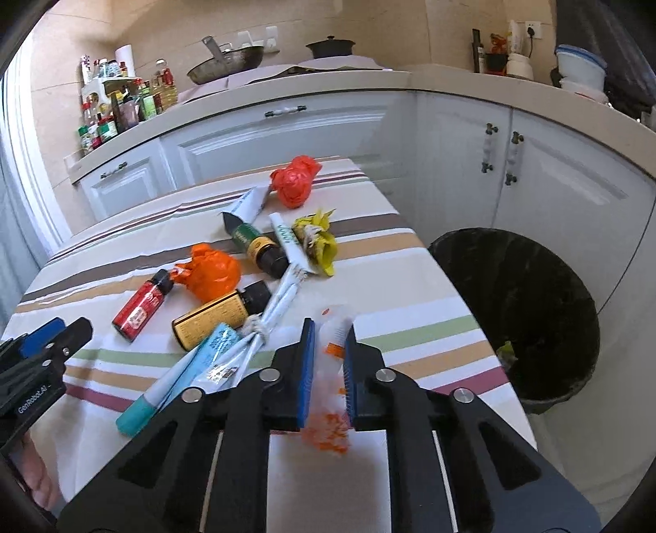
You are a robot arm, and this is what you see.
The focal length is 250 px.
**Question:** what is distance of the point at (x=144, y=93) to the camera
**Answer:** 61.2 centimeters

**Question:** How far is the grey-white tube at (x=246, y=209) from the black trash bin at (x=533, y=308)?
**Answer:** 44.4 centimeters

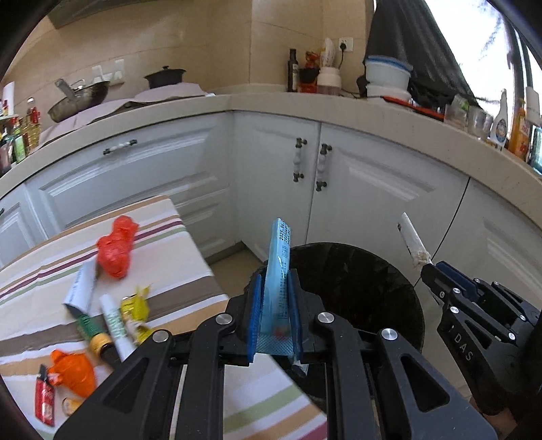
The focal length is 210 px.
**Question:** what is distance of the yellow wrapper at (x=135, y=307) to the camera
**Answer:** 14.9 centimeters

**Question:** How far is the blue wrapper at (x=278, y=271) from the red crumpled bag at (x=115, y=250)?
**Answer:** 18.9 centimeters

